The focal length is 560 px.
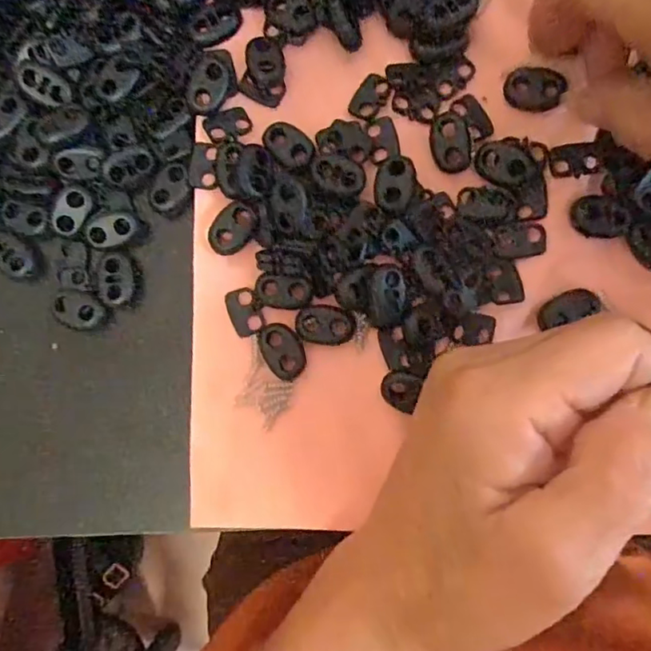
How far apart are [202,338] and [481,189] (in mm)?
118

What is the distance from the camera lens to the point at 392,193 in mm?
206

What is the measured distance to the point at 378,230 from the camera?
8.07 inches

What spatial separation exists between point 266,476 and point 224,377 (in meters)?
0.040

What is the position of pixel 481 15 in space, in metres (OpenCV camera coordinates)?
(0.059, -0.117, 0.212)

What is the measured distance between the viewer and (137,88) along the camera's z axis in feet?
0.710

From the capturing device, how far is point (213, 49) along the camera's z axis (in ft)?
0.713

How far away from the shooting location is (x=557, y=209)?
205mm

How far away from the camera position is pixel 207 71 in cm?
21.7

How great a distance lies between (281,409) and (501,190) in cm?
11.5

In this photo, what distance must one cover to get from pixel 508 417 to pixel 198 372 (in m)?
0.118

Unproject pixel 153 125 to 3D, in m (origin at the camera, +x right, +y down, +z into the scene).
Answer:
(-0.066, -0.077, 0.217)

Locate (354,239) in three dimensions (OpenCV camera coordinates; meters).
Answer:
(0.011, -0.031, 0.205)

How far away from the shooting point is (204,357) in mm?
213

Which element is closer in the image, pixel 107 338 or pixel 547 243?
pixel 547 243

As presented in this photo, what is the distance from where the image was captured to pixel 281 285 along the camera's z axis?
0.210m

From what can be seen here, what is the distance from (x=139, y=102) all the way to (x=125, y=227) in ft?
0.158

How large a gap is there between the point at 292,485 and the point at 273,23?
178 mm

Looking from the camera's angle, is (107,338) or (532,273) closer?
(532,273)

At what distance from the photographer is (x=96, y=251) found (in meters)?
0.220
